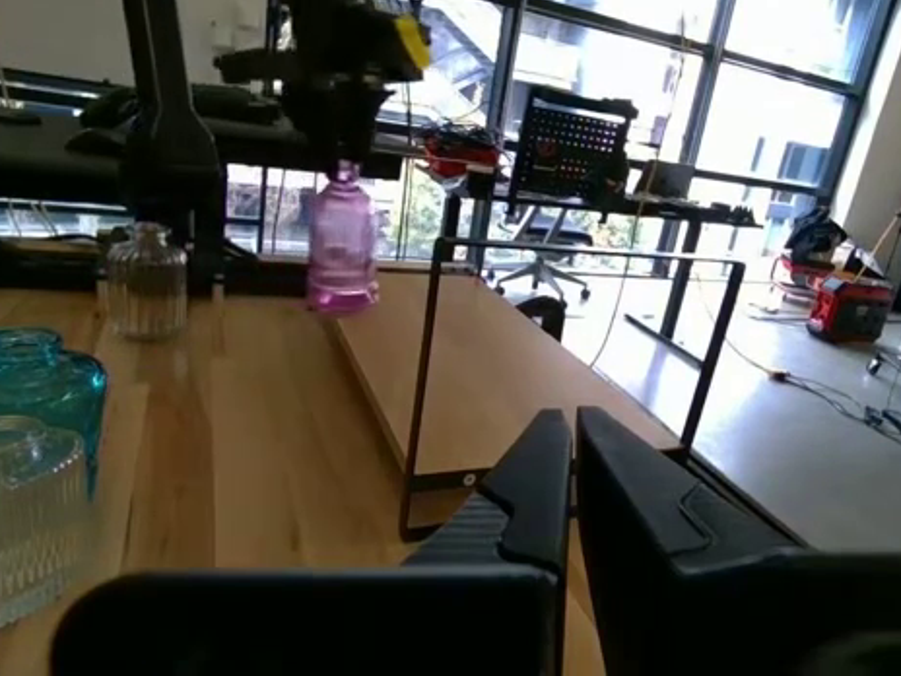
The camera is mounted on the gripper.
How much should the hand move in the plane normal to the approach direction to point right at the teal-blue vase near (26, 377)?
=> Left: 0.250 metres; down: 0.076 metres.
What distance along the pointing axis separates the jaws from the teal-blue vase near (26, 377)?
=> Approximately 0.183 metres.
